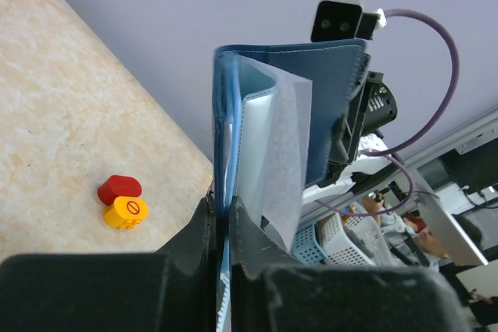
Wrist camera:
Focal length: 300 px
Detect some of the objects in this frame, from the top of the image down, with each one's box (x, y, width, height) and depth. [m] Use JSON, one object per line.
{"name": "red toy block", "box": [97, 175, 45, 31], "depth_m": 0.469}
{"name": "yellow toy block", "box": [103, 197, 45, 33], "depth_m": 0.453}

